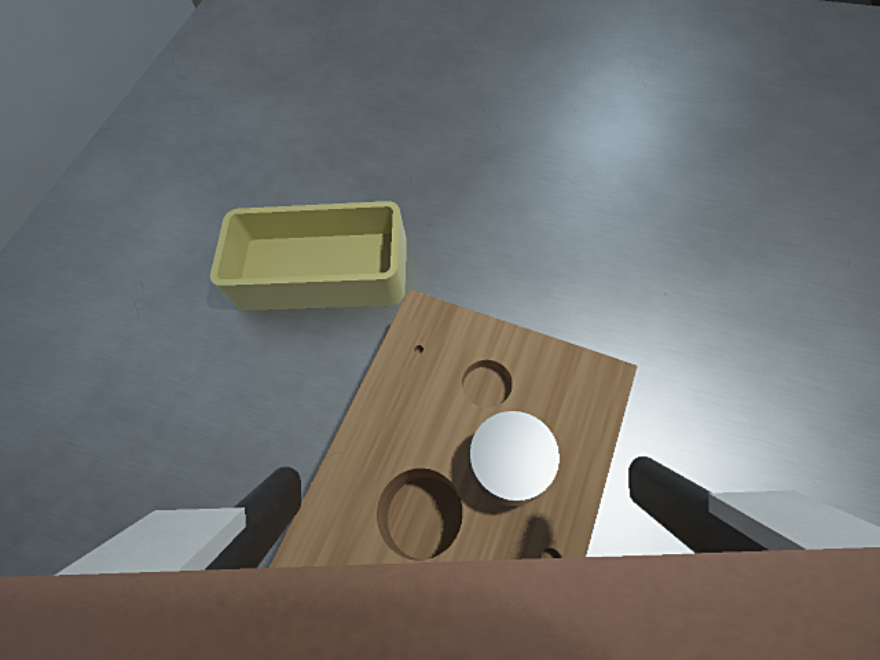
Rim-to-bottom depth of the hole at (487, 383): 1.0 cm
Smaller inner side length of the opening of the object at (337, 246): 5.0 cm
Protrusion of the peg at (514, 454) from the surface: 2.5 cm
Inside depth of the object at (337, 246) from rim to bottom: 2.9 cm
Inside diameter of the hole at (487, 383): 2.5 cm
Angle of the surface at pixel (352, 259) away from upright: 90 deg
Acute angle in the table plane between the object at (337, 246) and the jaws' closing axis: 2 deg
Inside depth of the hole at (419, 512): 3.0 cm
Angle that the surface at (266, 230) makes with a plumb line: 0 deg
